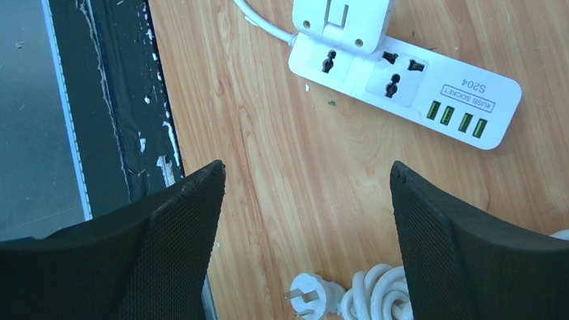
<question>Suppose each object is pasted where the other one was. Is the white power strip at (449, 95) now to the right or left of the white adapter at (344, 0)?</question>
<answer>left</answer>
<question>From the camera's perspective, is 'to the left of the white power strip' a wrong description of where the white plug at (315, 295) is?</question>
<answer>no</answer>
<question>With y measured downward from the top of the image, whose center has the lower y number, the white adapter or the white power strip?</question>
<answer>the white adapter</answer>
